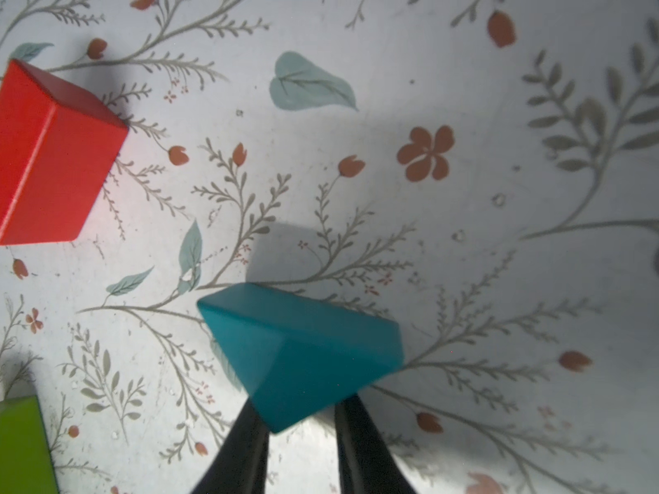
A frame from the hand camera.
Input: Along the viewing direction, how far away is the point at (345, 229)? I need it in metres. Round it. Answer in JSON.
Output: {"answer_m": 0.09}
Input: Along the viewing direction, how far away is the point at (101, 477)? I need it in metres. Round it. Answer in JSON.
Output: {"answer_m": 0.13}
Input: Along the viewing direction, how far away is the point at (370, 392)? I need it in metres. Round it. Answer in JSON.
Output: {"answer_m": 0.10}
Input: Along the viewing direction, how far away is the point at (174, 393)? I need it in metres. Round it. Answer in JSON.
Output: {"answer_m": 0.11}
